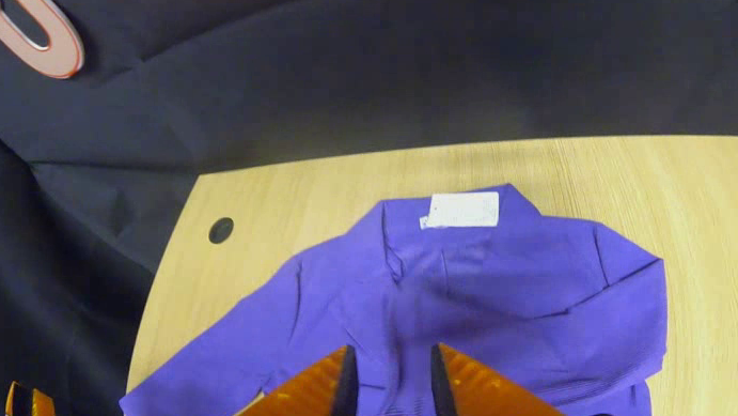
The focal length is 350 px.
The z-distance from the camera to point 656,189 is 0.35 meters.
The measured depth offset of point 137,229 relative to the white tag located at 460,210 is 0.33 meters.
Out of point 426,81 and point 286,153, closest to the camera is point 426,81.
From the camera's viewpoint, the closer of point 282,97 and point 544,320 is point 544,320.
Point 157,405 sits 0.35 meters from the camera.
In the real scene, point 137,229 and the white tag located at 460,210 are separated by 0.79 meters, point to point.
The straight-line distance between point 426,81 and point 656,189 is 0.35 meters.
